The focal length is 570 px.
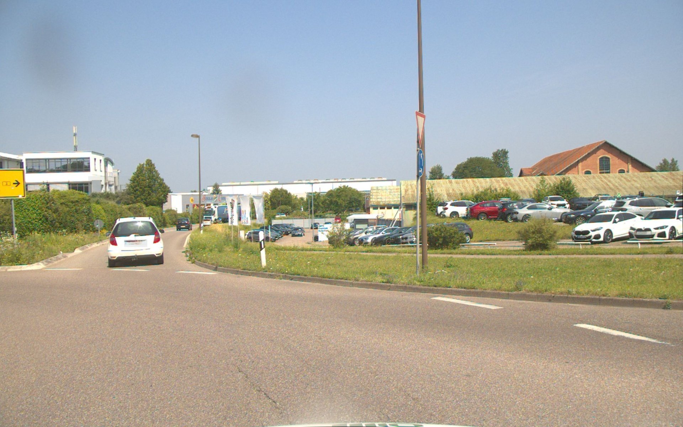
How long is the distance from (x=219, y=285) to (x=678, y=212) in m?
23.7

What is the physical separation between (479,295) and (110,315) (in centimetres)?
646

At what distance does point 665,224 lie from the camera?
2644cm

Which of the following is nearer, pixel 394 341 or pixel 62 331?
pixel 394 341

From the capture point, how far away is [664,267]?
1343 cm

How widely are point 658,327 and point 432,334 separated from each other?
9.81 ft

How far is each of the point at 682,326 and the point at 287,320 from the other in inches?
212

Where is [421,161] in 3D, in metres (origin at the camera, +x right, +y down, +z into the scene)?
(1.62, -1.01, 12.54)

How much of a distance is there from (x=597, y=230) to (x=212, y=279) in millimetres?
21160

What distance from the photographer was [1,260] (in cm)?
2035

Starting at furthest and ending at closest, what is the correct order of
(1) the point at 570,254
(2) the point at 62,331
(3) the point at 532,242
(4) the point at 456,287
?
(3) the point at 532,242
(1) the point at 570,254
(4) the point at 456,287
(2) the point at 62,331

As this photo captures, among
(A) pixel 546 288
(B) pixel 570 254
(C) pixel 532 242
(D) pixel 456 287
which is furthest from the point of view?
(C) pixel 532 242

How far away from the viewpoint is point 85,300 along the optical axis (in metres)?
11.2

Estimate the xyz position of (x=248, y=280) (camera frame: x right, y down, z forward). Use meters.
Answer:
(-2.38, 1.63, 13.83)

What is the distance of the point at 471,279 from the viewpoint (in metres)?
12.9

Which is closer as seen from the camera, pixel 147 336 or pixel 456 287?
pixel 147 336

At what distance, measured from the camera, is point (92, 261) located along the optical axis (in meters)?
22.8

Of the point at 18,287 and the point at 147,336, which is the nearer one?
the point at 147,336

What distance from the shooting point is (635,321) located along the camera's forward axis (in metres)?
7.92

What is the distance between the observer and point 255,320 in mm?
8665

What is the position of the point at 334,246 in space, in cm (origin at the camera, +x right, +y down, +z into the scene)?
(-64, 179, 2989)

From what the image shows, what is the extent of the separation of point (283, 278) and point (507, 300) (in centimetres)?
604

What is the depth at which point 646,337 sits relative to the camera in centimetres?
700
